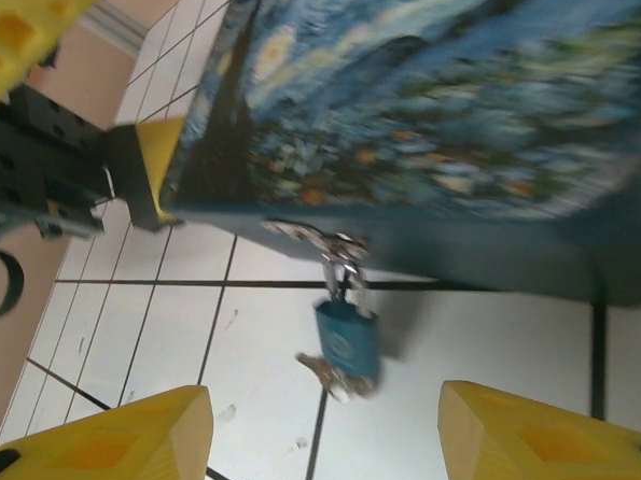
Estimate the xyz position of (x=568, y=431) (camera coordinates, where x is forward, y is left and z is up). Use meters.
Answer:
(0.069, -0.041, -0.031)

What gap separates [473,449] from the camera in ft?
0.241

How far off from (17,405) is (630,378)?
589 millimetres

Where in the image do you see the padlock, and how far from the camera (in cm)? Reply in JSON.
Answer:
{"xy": [348, 339], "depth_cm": 14.4}

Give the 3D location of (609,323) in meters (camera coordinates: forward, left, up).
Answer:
(0.119, -0.081, -0.024)

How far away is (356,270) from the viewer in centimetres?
13.3

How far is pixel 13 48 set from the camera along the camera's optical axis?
119 mm

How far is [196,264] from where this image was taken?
0.296 meters

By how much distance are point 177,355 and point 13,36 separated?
0.669ft

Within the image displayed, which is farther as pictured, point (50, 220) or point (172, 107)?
point (172, 107)

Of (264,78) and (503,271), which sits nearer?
(503,271)

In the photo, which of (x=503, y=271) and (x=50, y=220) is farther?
(x=50, y=220)

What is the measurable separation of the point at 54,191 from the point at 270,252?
0.111 m

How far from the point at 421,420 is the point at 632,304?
0.074m

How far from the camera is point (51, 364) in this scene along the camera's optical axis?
0.447 metres

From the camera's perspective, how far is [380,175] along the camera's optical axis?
9.4 cm

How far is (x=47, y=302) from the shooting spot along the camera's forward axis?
0.536 metres

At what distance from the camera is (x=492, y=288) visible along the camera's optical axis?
0.145m
